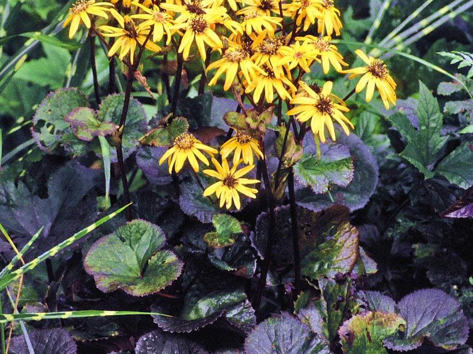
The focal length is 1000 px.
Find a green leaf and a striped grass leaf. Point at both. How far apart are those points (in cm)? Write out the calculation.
Green leaf: pixel (133, 260), depth ≈ 126.5 cm
Striped grass leaf: pixel (51, 316), depth ≈ 115.5 cm
Gap in the image plane ≈ 10.0 cm
Depth gap = 126.5 - 115.5 = 11.0 cm
Straight-line distance = √(gap in the image plane² + depth gap²) = √(10.0² + 11.0²) = 14.9 cm
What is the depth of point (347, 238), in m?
1.31
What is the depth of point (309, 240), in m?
1.32
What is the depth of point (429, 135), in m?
1.41
